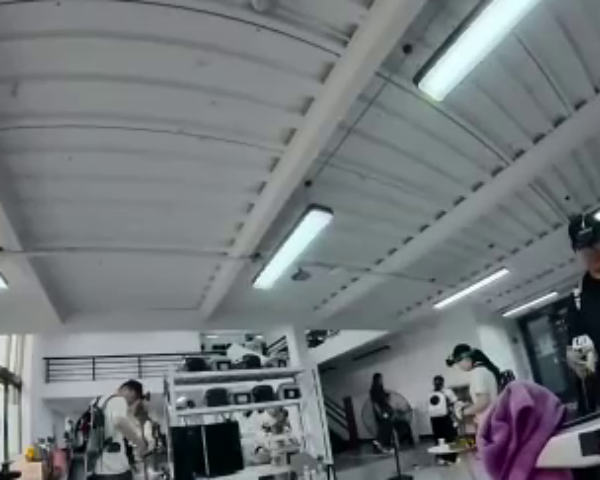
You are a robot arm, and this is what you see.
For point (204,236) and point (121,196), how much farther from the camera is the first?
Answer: It's 0.68 m deeper.
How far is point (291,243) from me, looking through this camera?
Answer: Point (291,243) sits about 2.53 m away.
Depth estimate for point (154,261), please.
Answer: Estimated at 2.85 m.
